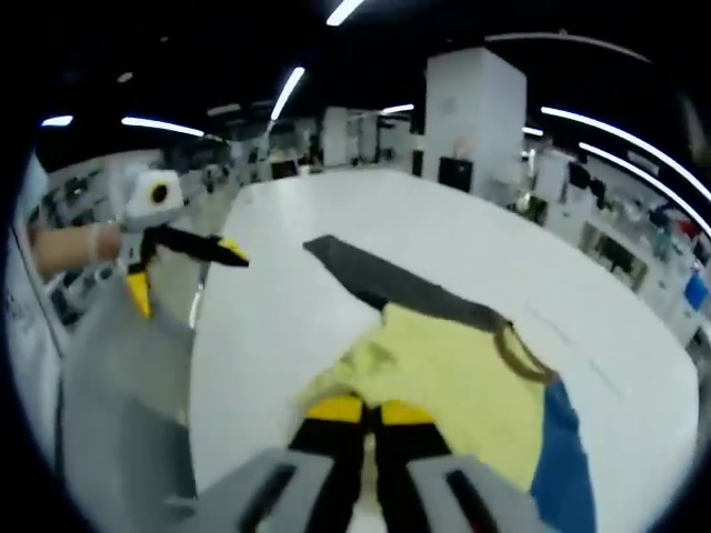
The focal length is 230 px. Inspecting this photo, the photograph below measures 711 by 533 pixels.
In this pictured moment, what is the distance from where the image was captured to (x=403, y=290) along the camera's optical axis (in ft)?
1.339

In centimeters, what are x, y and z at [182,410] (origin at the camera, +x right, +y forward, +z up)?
(-24.0, 20.2, -16.2)

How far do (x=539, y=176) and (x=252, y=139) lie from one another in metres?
5.811

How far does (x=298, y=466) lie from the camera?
0.169 ft

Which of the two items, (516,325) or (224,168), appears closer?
(516,325)

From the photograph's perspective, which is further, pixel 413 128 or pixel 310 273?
pixel 413 128

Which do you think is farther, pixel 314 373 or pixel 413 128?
pixel 413 128

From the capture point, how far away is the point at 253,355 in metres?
0.286

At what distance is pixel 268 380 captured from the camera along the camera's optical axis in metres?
0.256

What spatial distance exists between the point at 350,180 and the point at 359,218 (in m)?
0.714

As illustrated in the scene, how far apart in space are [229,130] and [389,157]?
4.103 meters

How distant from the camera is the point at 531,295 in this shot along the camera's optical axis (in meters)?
0.405

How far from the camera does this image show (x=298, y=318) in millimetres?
351

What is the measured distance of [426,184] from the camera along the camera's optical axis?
129.0 cm

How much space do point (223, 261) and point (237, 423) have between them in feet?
0.622

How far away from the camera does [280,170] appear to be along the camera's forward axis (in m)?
4.275

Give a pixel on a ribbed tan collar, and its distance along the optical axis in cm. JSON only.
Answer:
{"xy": [517, 350], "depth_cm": 28.4}

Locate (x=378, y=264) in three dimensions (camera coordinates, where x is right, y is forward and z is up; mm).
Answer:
(26, 481, 45)
